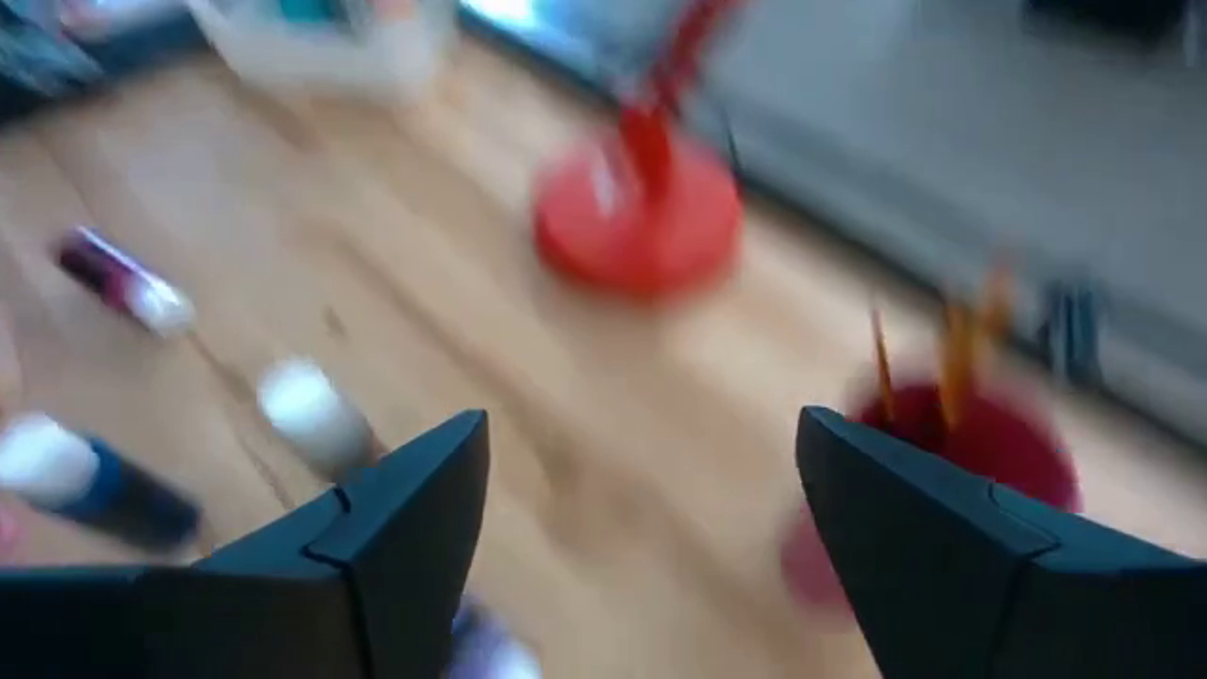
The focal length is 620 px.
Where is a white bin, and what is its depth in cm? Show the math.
Pixel: (374, 65)
Endpoints: (217, 51), (444, 51)
Apparent span = 444 - 217 = 227 px
Actual span: about 18.6 cm
Distance = focal length * actual span / apparent span = 620 * 18.6 / 227 = 50.8 cm
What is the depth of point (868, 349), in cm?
37.9
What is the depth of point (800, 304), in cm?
40.0
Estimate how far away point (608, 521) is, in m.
0.320
